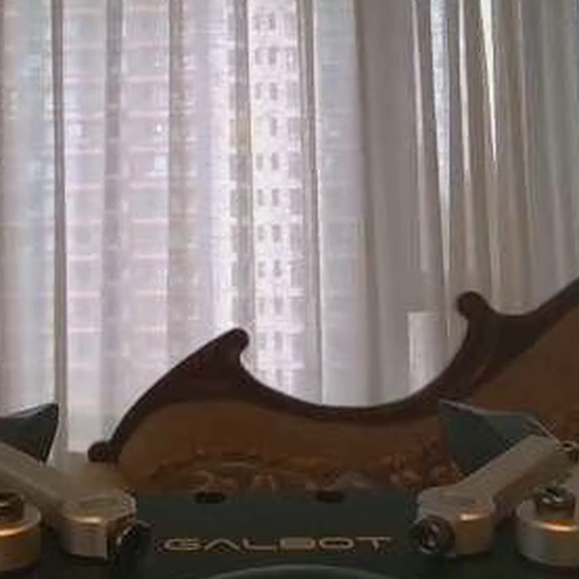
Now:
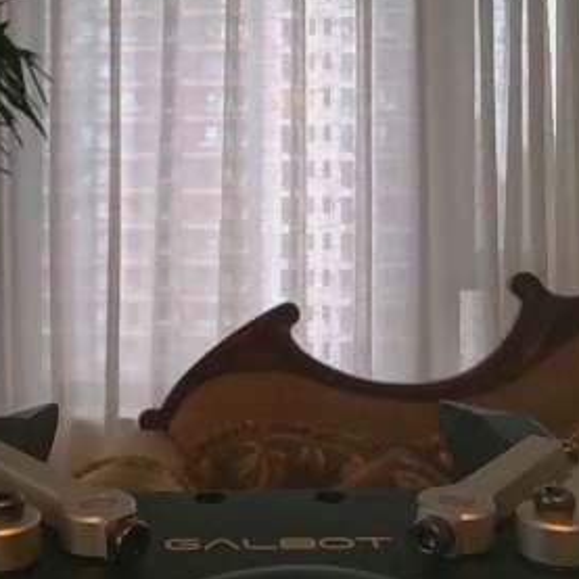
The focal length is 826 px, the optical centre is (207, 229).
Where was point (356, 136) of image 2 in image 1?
[302, 163]
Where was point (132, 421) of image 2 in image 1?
[81, 454]
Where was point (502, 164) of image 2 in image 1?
[445, 187]
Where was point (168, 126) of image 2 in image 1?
[113, 155]
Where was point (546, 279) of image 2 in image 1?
[491, 298]
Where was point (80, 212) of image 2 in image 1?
[26, 244]
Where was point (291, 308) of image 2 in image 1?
[241, 333]
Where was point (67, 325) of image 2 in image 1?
[14, 358]
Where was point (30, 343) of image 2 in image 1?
out of view
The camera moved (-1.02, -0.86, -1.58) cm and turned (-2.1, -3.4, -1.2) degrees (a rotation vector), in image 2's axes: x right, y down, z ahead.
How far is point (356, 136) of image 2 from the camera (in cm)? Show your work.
Same point in image 1: (302, 163)
Lens distortion: small
Corrected for the turn = (302, 163) rotated by (2.1, 3.4, 1.2) degrees = (354, 134)
Parallax in x = 354 - 356 = -2 px, too small to triangulate
Depth ≈ 251.8 cm
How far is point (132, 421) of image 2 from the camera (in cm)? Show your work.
Same point in image 1: (81, 454)
Lens distortion: small
Corrected for the turn = (81, 454) rotated by (2.1, 3.4, 1.2) degrees = (127, 418)
Parallax in x = 127 - 132 = -5 px, too small to triangulate
Depth ≈ 252.3 cm
